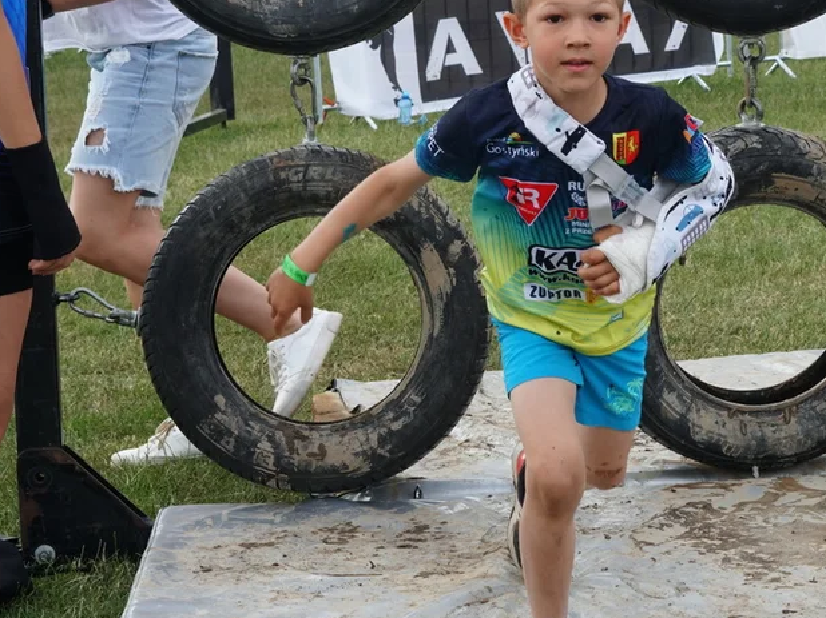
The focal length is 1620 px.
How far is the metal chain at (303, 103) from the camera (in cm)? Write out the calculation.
Edge pixels: (302, 57), (311, 145)
True size ≈ 22.6 cm
Size in the image = √((311 - 302)² + (145 - 57)²) = 88 px
Distance = focal length × true size / size in the image = 1620 × 22.6 / 88 = 416.0 cm
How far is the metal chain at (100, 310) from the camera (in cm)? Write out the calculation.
Edge pixels: (57, 292), (135, 328)
True size ≈ 22.2 cm
Size in the image = √((135 - 57)² + (328 - 292)²) = 86 px
Distance = focal length × true size / size in the image = 1620 × 22.2 / 86 = 418.2 cm
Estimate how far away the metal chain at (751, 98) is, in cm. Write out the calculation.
Edge pixels: (751, 36), (751, 125)
True size ≈ 23.2 cm
Size in the image = 125 - 36 = 89 px
Distance = focal length × true size / size in the image = 1620 × 23.2 / 89 = 422.3 cm
